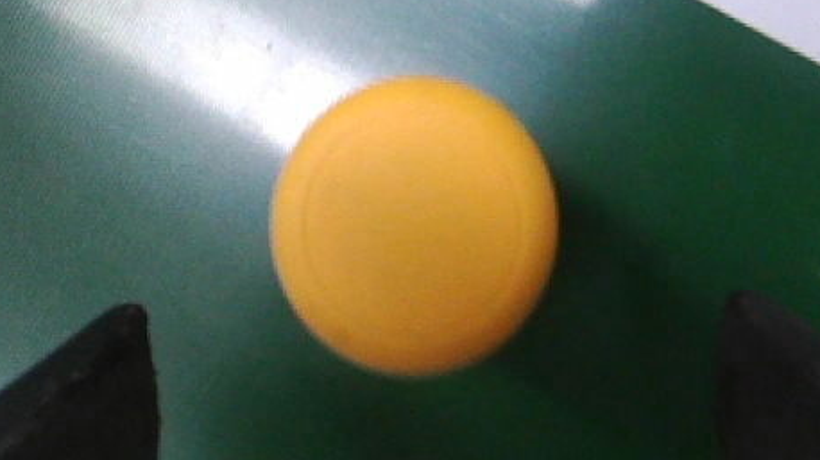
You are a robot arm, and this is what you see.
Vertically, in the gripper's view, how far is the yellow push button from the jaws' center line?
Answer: up: 0.8 inches
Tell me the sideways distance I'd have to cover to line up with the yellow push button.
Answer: left: 0.2 inches
